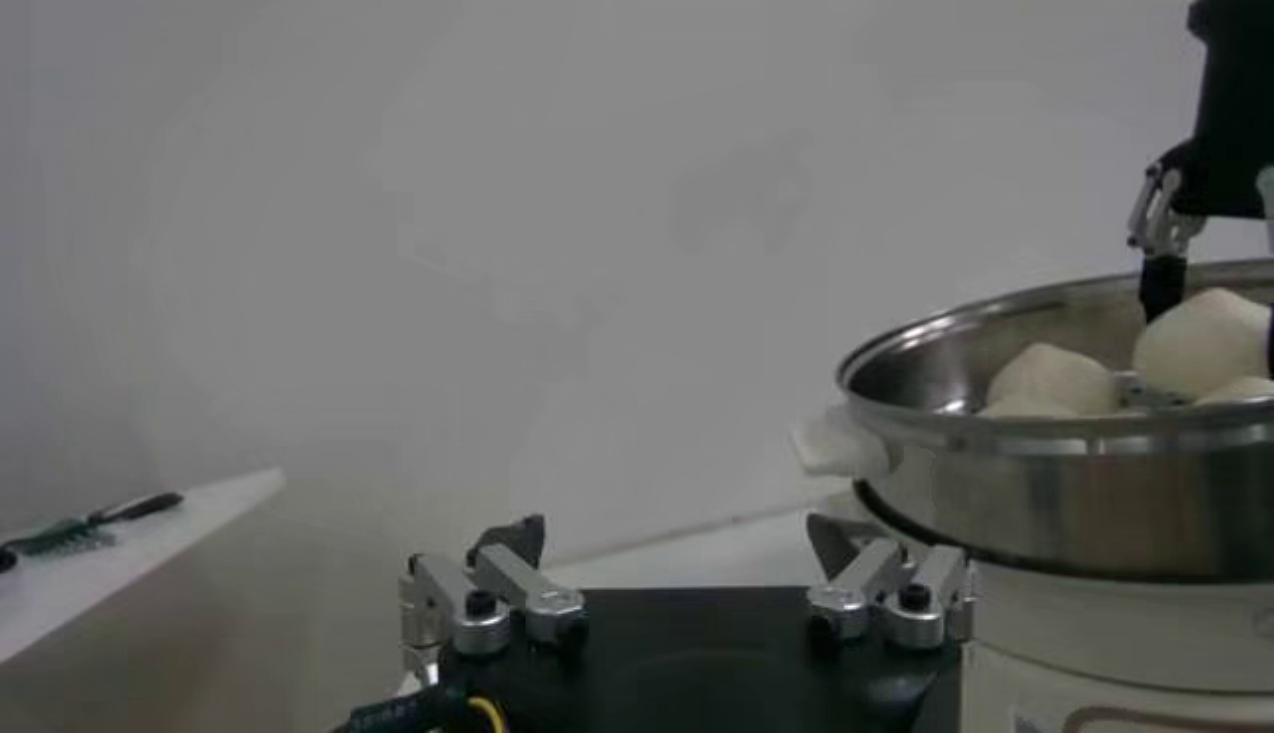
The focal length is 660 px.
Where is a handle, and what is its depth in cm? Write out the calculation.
Pixel: (839, 447)
Opposite edges: (803, 469), (872, 434)
Size in the image = √((872 − 803)² + (469 − 434)²) = 77 px
Physical size ≈ 4.2 cm
Depth = focal length × physical size ÷ size in the image = 660 × 4.2 ÷ 77 = 36.0 cm
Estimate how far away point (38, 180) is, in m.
0.678
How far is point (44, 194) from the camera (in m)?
0.681
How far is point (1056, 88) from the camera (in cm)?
65.1
